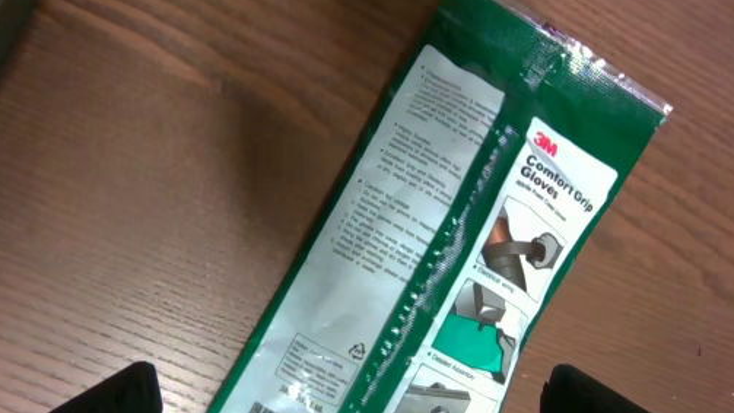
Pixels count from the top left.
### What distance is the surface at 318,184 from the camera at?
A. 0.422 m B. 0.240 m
B. 0.240 m

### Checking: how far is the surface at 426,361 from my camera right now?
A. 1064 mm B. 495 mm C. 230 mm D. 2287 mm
C. 230 mm

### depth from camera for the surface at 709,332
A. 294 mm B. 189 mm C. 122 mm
A. 294 mm

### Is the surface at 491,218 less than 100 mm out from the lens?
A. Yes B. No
B. No

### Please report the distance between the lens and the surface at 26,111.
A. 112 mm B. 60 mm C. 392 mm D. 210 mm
D. 210 mm

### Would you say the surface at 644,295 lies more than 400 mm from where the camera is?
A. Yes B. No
B. No

